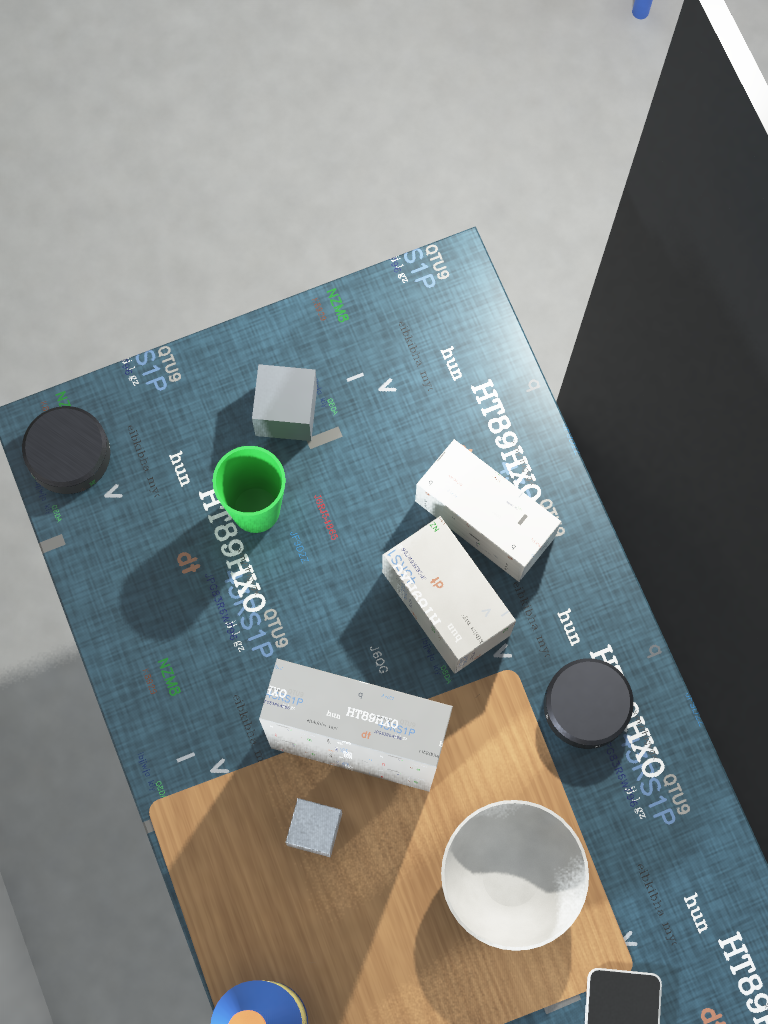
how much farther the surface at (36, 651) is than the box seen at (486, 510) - 91 centimeters.
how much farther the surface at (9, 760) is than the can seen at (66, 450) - 83 centimeters.
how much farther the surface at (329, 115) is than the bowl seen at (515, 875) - 117 centimeters.
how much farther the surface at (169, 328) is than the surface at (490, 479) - 104 centimeters.
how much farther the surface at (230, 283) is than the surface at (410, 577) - 109 centimeters.
